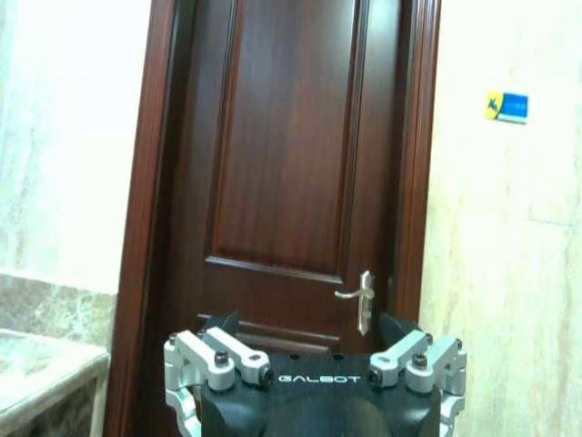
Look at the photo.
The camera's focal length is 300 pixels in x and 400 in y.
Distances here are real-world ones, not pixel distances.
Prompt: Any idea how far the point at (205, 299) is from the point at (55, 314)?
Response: It comes to 37.4 centimeters.

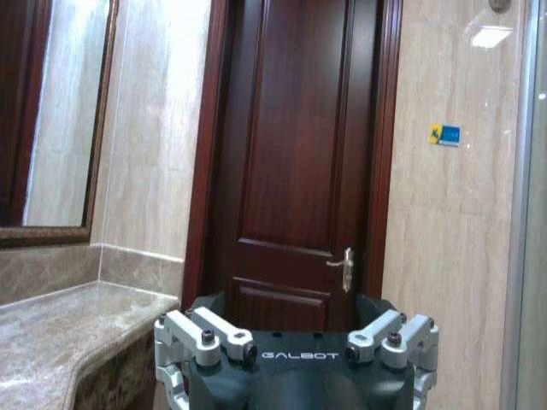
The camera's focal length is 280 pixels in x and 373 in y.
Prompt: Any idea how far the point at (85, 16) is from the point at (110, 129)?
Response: It comes to 33.5 centimeters.

